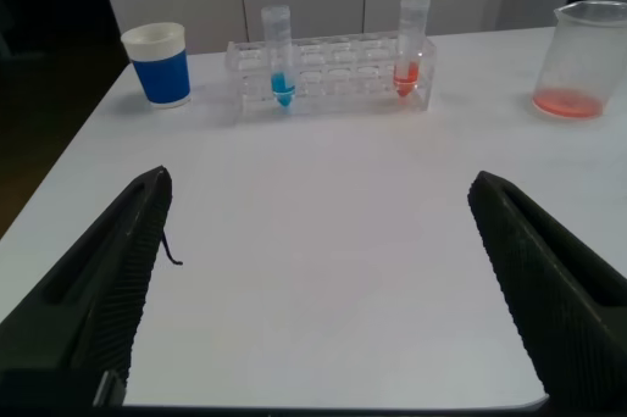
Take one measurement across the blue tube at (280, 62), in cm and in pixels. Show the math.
Real span: about 11.3 cm
Opposite edges: (274, 6), (285, 108)
Apparent span = sqrt((285 - 274)^2 + (108 - 6)^2) = 103 px
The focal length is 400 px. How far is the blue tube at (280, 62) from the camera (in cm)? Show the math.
Distance = focal length * real span / apparent span = 400 * 11.3 / 103 = 43.9 cm
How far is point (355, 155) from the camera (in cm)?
41.5
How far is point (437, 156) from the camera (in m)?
0.403
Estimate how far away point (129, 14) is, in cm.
120.7
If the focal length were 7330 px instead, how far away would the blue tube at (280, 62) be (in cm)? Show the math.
Distance = focal length * real span / apparent span = 7330 * 11.3 / 103 = 804.2 cm
